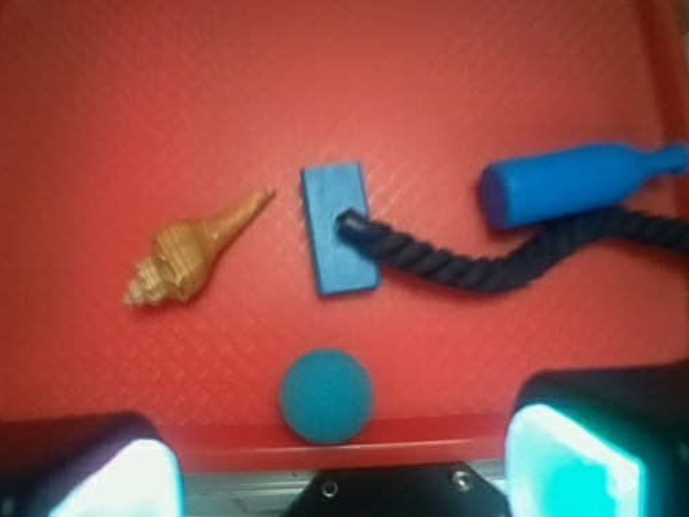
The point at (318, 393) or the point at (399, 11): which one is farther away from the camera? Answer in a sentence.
Of the two, the point at (318, 393) and the point at (399, 11), the farther is the point at (399, 11).
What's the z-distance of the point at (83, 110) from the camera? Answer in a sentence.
The camera's distance to the point at (83, 110) comes out to 0.236 m.
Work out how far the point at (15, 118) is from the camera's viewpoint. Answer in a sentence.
From the lens, the point at (15, 118) is about 0.234 m away.
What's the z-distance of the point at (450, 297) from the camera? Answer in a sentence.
Along the camera's viewing axis, the point at (450, 297) is 0.228 m out.
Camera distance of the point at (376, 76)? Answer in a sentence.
From where the picture was taken, the point at (376, 76) is about 0.247 m away.
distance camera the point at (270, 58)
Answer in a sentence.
The point at (270, 58) appears at a camera distance of 0.246 m.
